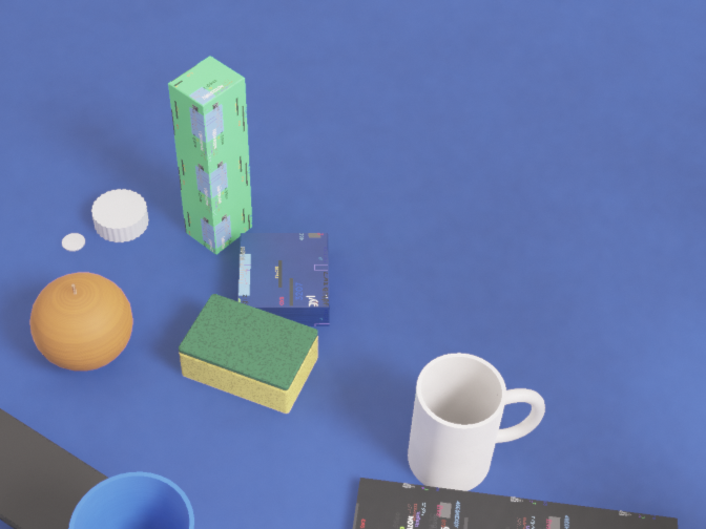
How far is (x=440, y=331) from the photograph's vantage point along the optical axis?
99.8 centimetres

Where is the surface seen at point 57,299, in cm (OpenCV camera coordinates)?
(-23.1, 2.7, 91.6)

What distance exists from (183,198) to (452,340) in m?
0.265

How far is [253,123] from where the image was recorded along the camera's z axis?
45.45 inches

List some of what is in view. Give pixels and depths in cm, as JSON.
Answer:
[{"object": "mug", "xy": [462, 403], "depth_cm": 91.2}, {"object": "sponge", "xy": [249, 353], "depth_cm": 92.9}, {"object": "phone", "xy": [15, 471], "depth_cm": 89.0}, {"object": "box", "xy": [286, 275], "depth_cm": 99.5}]

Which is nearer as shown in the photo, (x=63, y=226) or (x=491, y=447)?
(x=491, y=447)

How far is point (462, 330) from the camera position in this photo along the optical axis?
99.9 cm

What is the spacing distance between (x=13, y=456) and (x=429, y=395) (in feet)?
1.055

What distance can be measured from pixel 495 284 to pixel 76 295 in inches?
14.25

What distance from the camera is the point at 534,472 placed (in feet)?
2.991

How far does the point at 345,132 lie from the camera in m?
1.150

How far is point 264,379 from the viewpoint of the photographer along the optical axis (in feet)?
2.996

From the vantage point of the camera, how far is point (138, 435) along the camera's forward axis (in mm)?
923

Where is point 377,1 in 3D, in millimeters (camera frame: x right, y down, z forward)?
(27, -291, 1285)

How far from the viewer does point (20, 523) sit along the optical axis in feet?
2.831

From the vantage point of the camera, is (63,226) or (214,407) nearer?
(214,407)

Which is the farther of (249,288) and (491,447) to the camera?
(249,288)

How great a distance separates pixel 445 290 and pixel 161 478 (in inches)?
13.69
